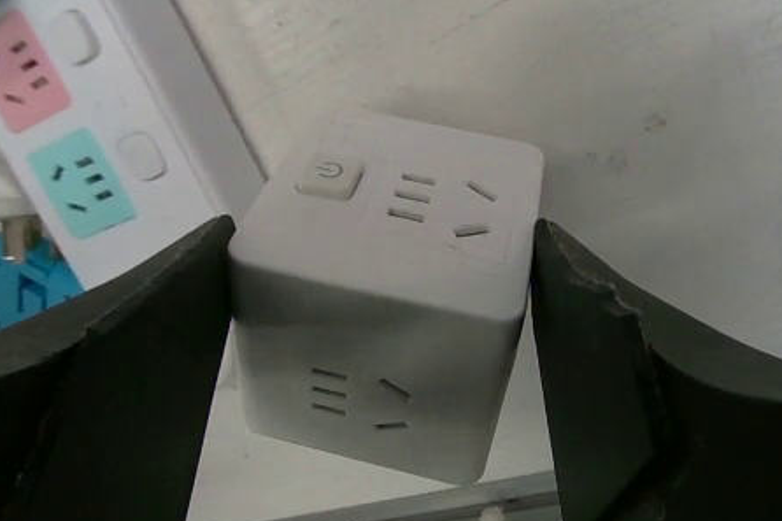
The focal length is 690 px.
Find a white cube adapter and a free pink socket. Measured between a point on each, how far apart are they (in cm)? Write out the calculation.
White cube adapter: at (381, 253), depth ≈ 13.4 cm
Free pink socket: at (6, 55), depth ≈ 22.2 cm
Gap across the image ≈ 13.7 cm
Depth gap = 22.2 - 13.4 = 8.8 cm
Total distance = sqrt(gap across the image^2 + depth gap^2) = sqrt(13.7^2 + 8.8^2) = 16.3 cm
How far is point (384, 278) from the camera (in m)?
0.13
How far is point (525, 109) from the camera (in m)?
0.20
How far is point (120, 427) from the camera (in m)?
0.09
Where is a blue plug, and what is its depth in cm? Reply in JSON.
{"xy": [14, 292], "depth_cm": 29.1}
